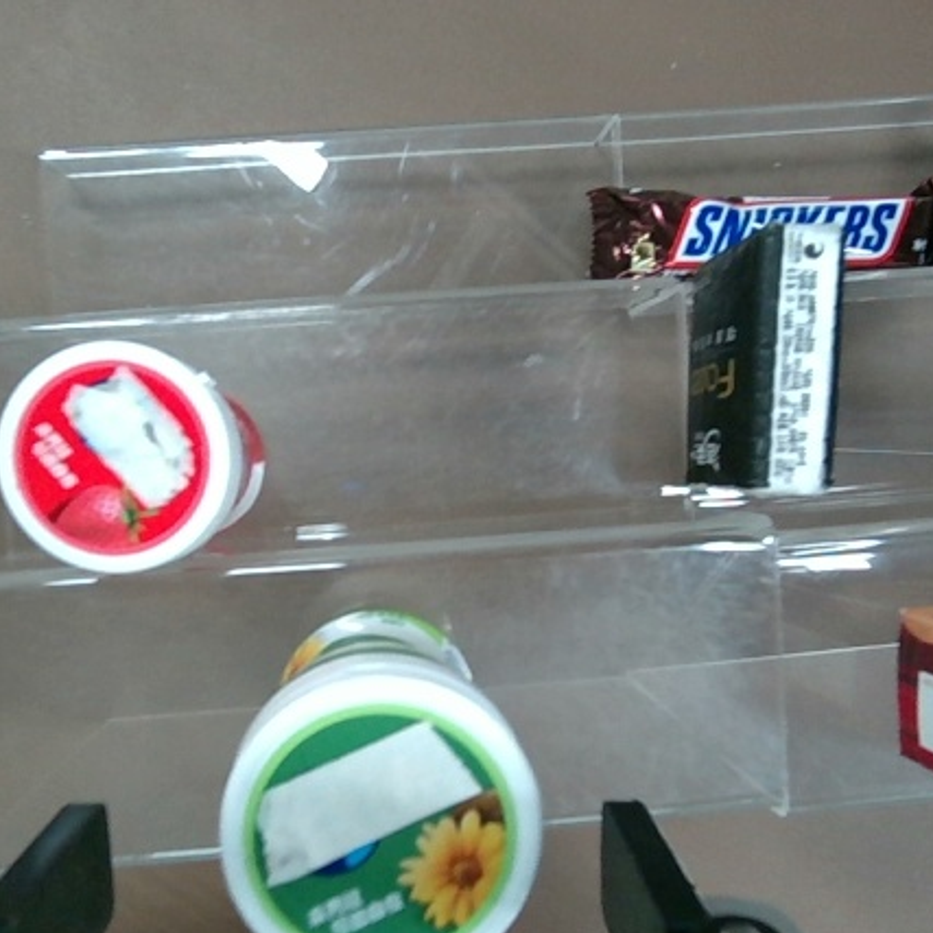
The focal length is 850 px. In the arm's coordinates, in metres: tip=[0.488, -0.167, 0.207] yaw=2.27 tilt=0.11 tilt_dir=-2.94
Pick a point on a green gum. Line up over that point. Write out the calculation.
Green gum: pixel (381, 820)
Where the gripper would land: (359, 814)
Offset right in the picture ≈ 0.003 m
Offset up in the picture ≈ 0.005 m
Picture right, in the arm's axes = (cos(yaw), sin(yaw)) = (cos(2.27), sin(2.27)) = (-0.644, 0.765)
Picture up, in the arm's axes = (-sin(yaw), cos(yaw)) = (-0.765, -0.644)
Move = offset right × picture right + offset up × picture up = 0.003 × (-0.644, 0.765) + 0.005 × (-0.765, -0.644) = (-0.006, -0.001) m
New position = tip + move = (0.488, -0.167) + (-0.006, -0.001) = (0.482, -0.168) m
Distance to move = √((-0.006)² + (-0.001)²) = 0.006 m
Already lined up (within 0.02 m)? 0.006 < 0.02, so yes
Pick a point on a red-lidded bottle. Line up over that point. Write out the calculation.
Red-lidded bottle: pixel (119, 455)
Where the gripper would land: (359, 814)
Offset right in the picture ≈ -0.055 m
Offset up in the picture ≈ 0.070 m
Picture right, in the arm's axes = (cos(yaw), sin(yaw)) = (cos(2.27), sin(2.27)) = (-0.644, 0.765)
Picture up, in the arm's axes = (-sin(yaw), cos(yaw)) = (-0.765, -0.644)
Move = offset right × picture right + offset up × picture up = -0.055 × (-0.644, 0.765) + 0.070 × (-0.765, -0.644) = (-0.018, -0.087) m
New position = tip + move = (0.488, -0.167) + (-0.018, -0.087) = (0.470, -0.254) m
Distance to move = √((-0.018)² + (-0.087)²) = 0.089 m
Already lined up (within 0.02 m)? 0.089 ≥ 0.02, so no
